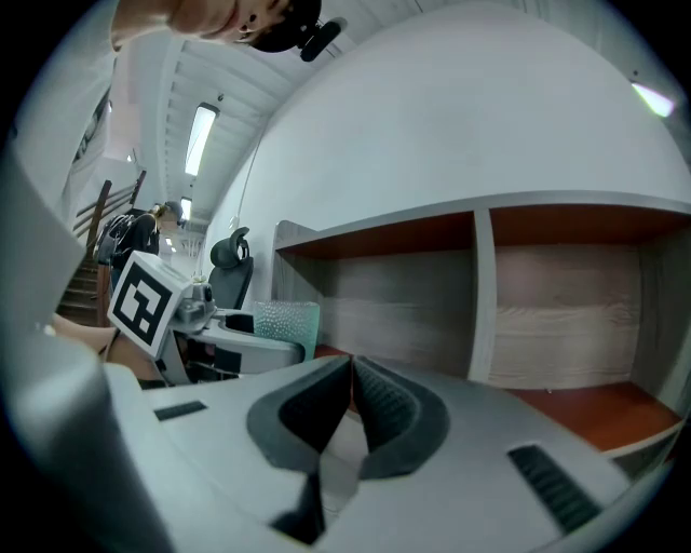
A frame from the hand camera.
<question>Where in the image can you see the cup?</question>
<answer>x=284, y=323</answer>
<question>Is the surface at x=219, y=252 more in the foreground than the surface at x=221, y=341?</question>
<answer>Nope.</answer>
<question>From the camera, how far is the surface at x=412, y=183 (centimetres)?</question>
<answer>26.9</answer>
